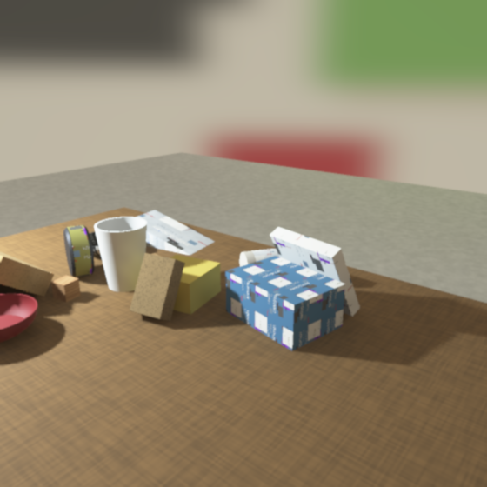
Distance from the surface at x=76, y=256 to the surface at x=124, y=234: 0.108 metres
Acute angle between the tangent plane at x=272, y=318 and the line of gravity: 0 degrees
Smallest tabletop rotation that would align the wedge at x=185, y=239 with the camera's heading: 61 degrees
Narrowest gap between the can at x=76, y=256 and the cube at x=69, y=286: 0.024 metres
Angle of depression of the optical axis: 20 degrees
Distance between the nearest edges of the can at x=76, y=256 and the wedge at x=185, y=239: 0.130 metres
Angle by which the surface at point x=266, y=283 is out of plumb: 90 degrees
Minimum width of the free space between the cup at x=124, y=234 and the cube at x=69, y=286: 0.042 metres
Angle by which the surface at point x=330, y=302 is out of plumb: 0 degrees
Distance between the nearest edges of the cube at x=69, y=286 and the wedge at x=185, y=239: 0.223 metres
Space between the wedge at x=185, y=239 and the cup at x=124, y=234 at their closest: 0.131 metres
